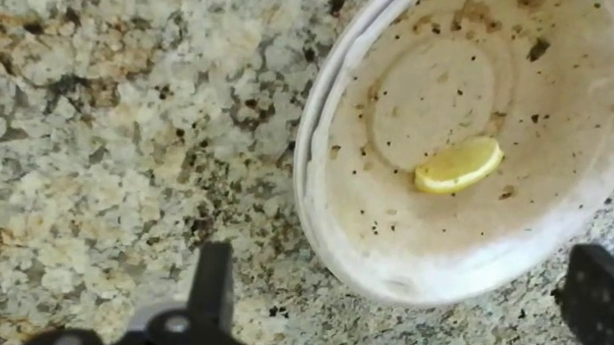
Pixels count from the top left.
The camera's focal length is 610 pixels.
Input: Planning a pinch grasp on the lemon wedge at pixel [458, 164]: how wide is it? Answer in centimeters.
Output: It measures about 3 centimeters.
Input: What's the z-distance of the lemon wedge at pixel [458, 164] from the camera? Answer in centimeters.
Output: It's 37 centimeters away.
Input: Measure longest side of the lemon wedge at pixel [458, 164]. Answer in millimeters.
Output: 57 millimeters or so.
